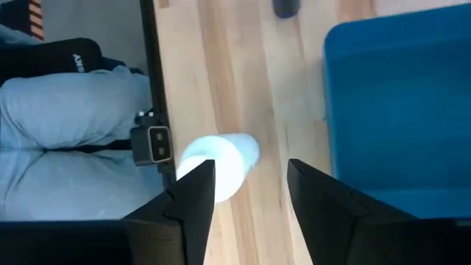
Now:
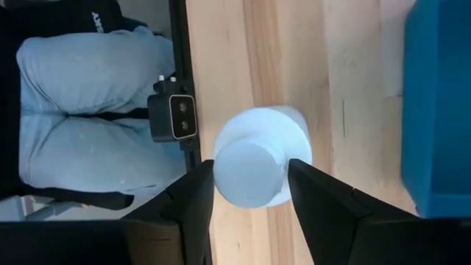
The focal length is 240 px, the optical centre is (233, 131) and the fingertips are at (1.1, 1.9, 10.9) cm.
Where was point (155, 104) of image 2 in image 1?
[136, 135]
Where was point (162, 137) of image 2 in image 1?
[142, 161]
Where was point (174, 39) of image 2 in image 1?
[151, 77]
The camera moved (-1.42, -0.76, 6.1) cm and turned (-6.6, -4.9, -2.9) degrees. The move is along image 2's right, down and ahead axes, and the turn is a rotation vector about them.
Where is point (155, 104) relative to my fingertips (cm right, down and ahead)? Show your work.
Match in image 1: (136, 135)
Lens distortion: small
Corrected for the turn = (136, 135) rotated by (6.6, 4.9, 2.9) degrees = (159, 103)
Parallax in x = 159 − 155 = 4 px, too small to triangulate
Depth by eye ≈ 21.8 cm
Right of the camera = (x − centre x) × depth / focal length = (155 − 233) × 21.8 / 240 = -7.1 cm
Down from the camera = (y − centre y) × depth / focal length = (104 − 131) × 21.8 / 240 = -2.5 cm
Offset = (right, down, depth) − fingertips = (-7.1, -2.5, 21.8) − (1.1, 1.9, 10.9) = (-8.2, -4.4, 10.9) cm
Is that point where the fingertips would close? no
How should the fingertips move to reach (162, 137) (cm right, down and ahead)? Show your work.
Match in image 1: (142, 161)
Lens distortion: small
Corrected for the turn = (142, 161) rotated by (6.6, 4.9, 2.9) degrees = (165, 129)
Parallax in y = 129 − 137 = -8 px, too small to triangulate
Depth by eye ≈ 22.0 cm
Right of the camera = (x − centre x) × depth / focal length = (162 − 233) × 22.0 / 240 = -6.5 cm
Down from the camera = (y − centre y) × depth / focal length = (137 − 131) × 22.0 / 240 = 0.6 cm
Offset = (right, down, depth) − fingertips = (-6.5, 0.6, 22.0) − (1.1, 1.9, 10.9) = (-7.6, -1.3, 11.1) cm
Is that point where the fingertips would close? no
